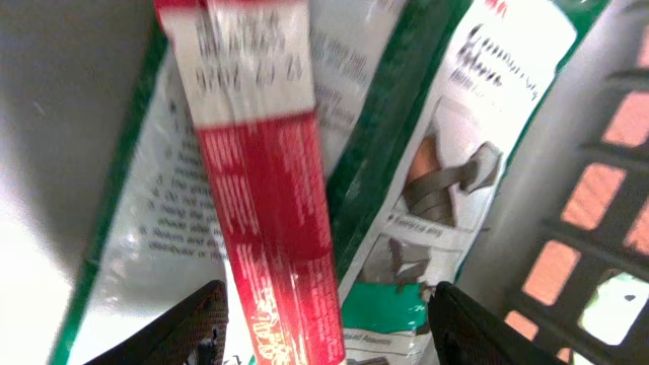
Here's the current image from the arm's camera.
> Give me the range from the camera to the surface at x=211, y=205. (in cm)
8.8 centimetres
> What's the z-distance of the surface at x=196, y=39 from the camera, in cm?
6.6 centimetres
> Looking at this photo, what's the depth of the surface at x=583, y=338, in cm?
13.9 centimetres
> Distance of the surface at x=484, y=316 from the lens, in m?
0.071 metres
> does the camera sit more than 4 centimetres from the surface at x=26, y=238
Yes
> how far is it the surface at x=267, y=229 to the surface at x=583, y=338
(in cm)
14.7 centimetres
